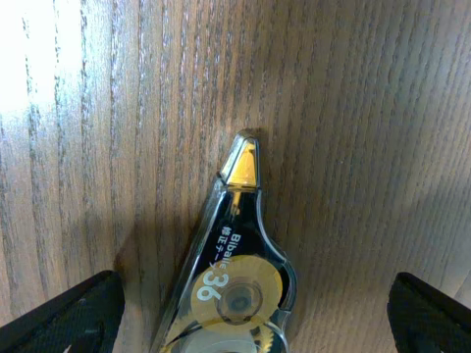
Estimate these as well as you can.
**Question:** left/right distance from the fingertips to the correction tape dispenser located at [232, 285]
I need it in inches.
**Answer:** For the fingers to line up with the correction tape dispenser located at [232, 285], the hand should shift 0.2 inches to the left.

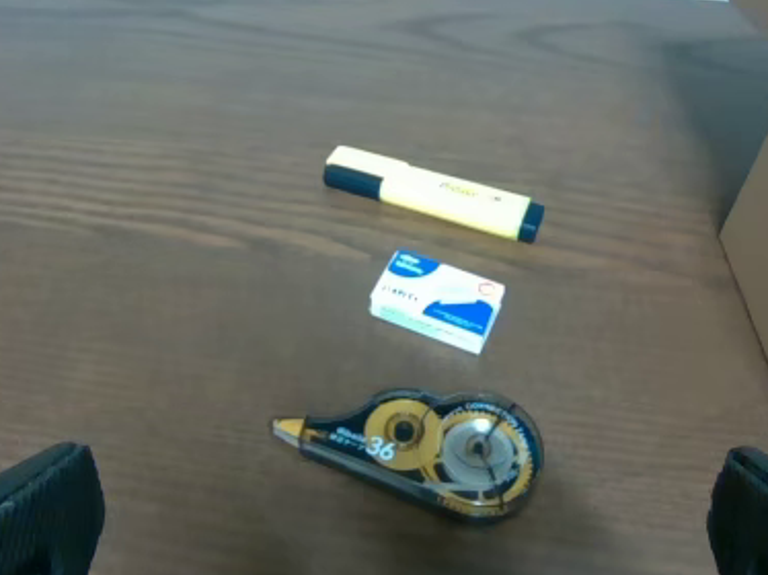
**Question:** left/right distance from the fingertips to the yellow highlighter
I need it in inches.
**Answer:** For the fingers to line up with the yellow highlighter, the hand should shift 0.6 inches to the right.

